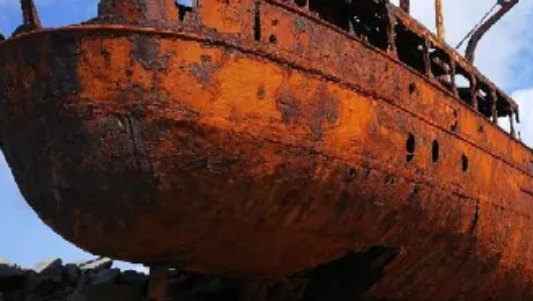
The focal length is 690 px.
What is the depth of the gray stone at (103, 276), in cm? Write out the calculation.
Opposite edges: (90, 279), (120, 273)
True size: about 36.3 cm
Apparent size = sqrt((120 - 90)^2 + (279 - 273)^2) = 31 px
Distance from the camera = focal length * true size / apparent size = 690 * 36.3 / 31 = 808.0 cm
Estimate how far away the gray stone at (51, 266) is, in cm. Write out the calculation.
Opposite edges: (34, 270), (64, 263)
True size: about 38.3 cm
Apparent size = sqrt((64 - 34)^2 + (270 - 263)^2) = 31 px
Distance from the camera = focal length * true size / apparent size = 690 * 38.3 / 31 = 852.5 cm
